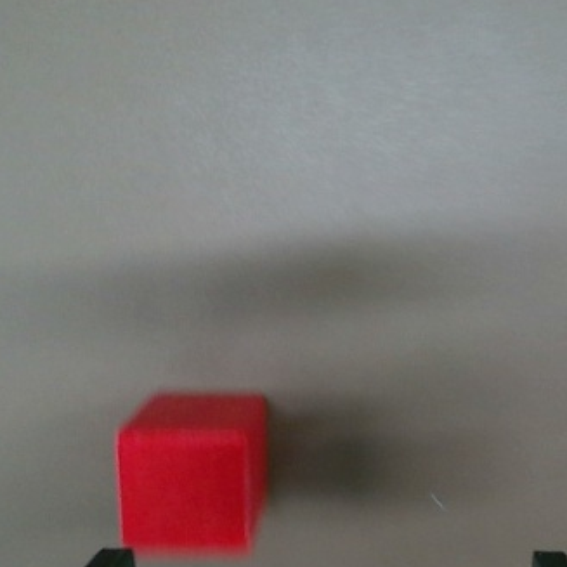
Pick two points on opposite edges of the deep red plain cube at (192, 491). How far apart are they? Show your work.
True size ≈ 6.5 cm
Opposite edges: (192, 394), (192, 552)
Size in the image = 552 - 394 = 158 px
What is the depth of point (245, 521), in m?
0.247
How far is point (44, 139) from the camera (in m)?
0.270
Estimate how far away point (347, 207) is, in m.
0.279
